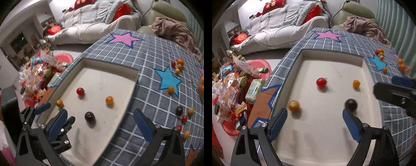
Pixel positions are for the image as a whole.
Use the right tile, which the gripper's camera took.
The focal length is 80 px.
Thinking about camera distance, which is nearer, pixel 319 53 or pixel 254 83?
pixel 319 53

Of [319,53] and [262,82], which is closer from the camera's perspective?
[319,53]

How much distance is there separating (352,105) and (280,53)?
4.760ft

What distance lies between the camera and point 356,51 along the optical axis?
0.289 m

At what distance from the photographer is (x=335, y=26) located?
72.8cm

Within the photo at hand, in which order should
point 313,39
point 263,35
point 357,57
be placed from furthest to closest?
1. point 263,35
2. point 313,39
3. point 357,57

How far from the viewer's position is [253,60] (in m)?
0.627

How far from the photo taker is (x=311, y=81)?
19.3cm

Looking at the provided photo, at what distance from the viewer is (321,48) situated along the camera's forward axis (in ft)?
0.960

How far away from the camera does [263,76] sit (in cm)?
48.0

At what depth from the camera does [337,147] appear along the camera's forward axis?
0.359 ft

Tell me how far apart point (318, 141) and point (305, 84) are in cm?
13.0

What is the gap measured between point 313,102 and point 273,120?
0.319 ft

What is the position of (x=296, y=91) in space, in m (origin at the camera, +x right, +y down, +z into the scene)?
(-0.041, 0.010, 0.178)

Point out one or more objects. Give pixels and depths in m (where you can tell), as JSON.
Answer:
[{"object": "red tomato", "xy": [321, 82], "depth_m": 0.168}, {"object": "cream tray", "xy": [326, 140], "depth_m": 0.118}, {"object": "pink blanket", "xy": [364, 27]}, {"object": "dark tomato", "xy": [350, 104], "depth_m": 0.133}, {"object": "sofa", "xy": [283, 29], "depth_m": 0.860}]

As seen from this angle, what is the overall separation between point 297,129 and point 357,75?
0.674 ft

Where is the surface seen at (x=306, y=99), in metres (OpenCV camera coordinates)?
(-0.018, 0.027, 0.166)

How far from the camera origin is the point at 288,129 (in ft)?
0.428
